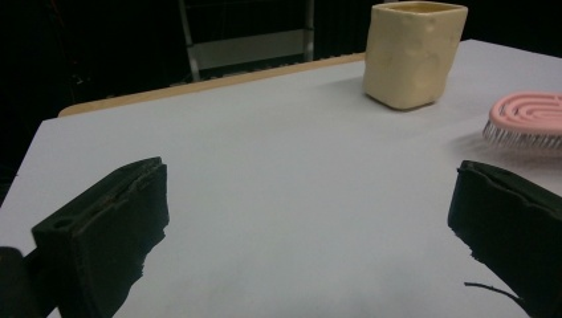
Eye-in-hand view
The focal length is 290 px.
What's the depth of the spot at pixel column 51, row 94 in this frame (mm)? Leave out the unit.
1194

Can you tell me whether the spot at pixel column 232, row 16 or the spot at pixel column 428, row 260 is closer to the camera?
spot at pixel column 428, row 260

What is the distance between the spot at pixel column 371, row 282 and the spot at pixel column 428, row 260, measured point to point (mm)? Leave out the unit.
43

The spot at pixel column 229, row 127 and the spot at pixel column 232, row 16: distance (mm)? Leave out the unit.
1597

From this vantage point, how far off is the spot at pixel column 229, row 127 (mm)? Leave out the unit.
337

